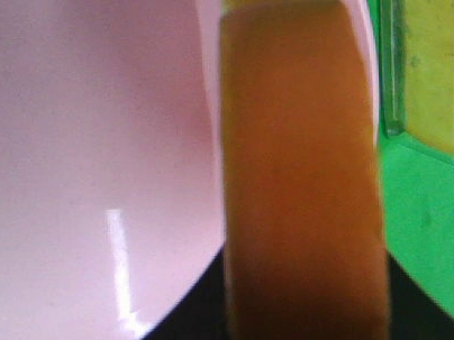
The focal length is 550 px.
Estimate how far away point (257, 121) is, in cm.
6.6
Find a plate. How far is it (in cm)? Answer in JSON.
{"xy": [81, 202], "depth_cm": 16.7}
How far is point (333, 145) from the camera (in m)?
0.07
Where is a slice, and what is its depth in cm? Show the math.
Pixel: (306, 278)
Edge pixels: (226, 211), (378, 202)
Apparent size = √((378 - 226)² + (211 - 202)²) = 152 px
Physical size ≈ 1.8 cm
Depth = focal length × physical size / apparent size = 550 × 1.8 / 152 = 6.5 cm
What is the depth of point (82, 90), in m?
0.16
